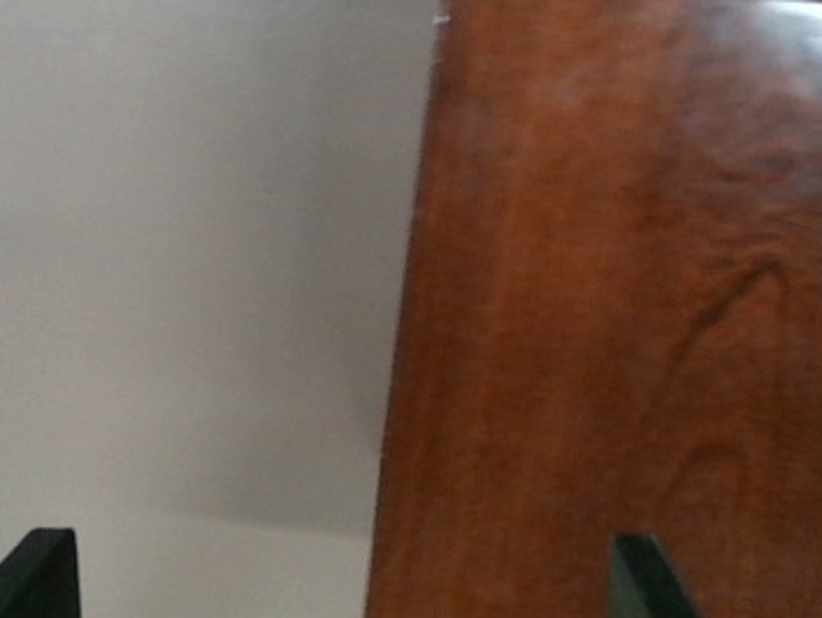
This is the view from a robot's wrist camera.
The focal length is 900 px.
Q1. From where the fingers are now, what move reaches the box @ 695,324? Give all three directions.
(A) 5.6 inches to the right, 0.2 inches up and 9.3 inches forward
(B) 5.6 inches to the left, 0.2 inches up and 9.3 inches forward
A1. (A)

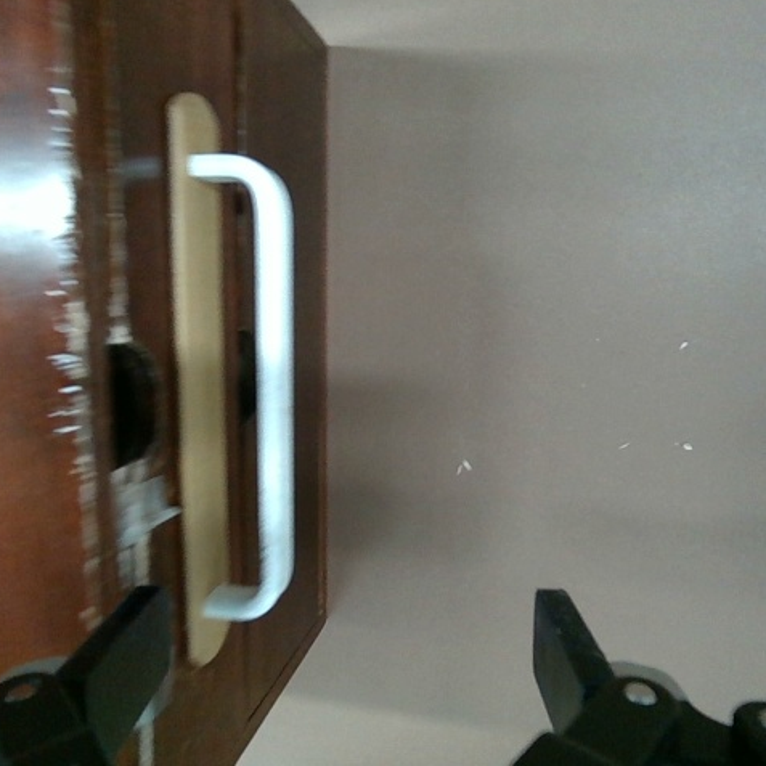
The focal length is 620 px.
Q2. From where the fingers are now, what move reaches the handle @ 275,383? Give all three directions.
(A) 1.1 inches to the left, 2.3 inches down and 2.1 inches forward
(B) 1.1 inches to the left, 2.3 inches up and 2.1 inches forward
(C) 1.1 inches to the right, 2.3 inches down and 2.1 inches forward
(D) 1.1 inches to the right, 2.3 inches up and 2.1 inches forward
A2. (B)

